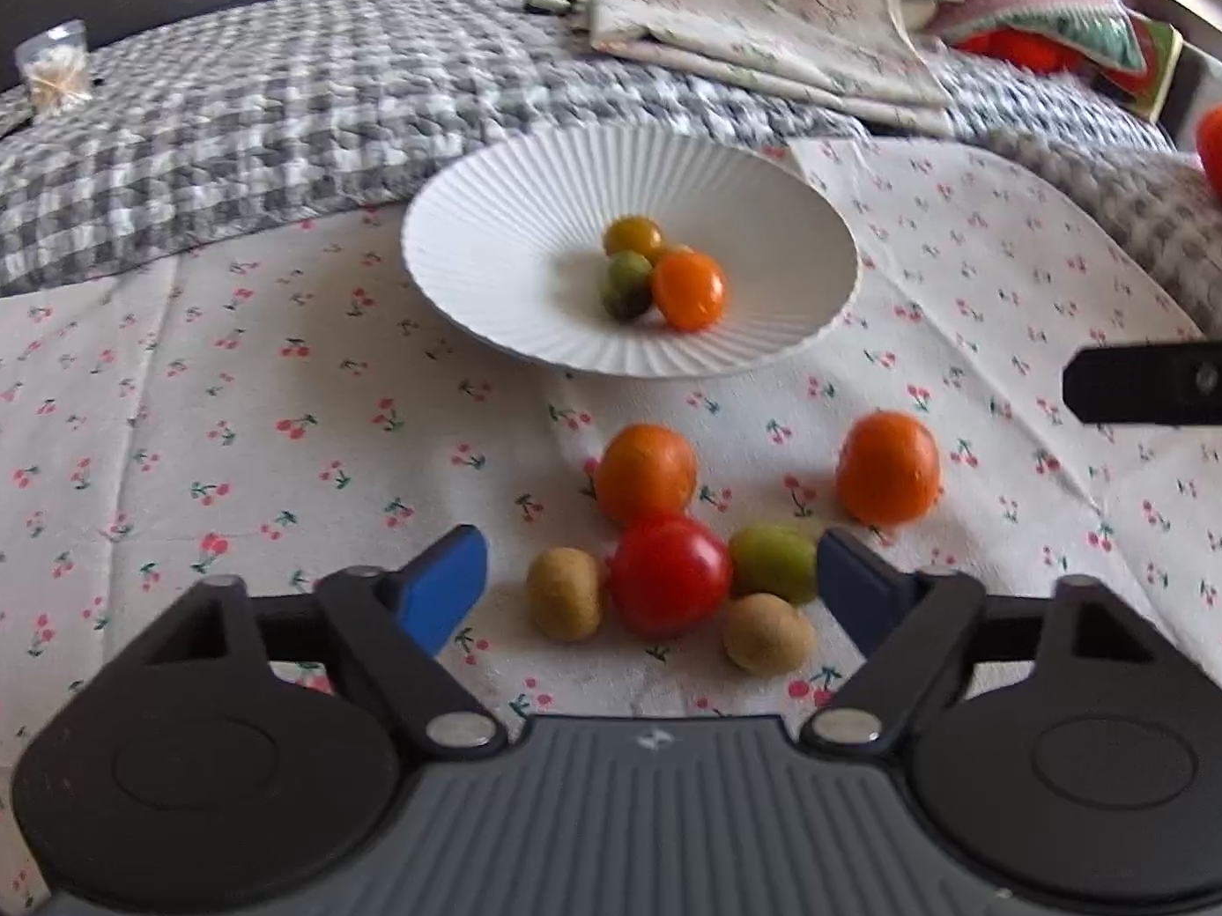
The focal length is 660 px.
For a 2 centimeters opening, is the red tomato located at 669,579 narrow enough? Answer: no
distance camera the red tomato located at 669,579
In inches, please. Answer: 7.5
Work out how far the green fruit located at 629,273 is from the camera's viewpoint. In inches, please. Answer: 11.4
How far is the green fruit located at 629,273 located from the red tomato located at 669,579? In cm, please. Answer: 14.7
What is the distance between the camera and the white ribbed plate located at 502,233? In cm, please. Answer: 32.1
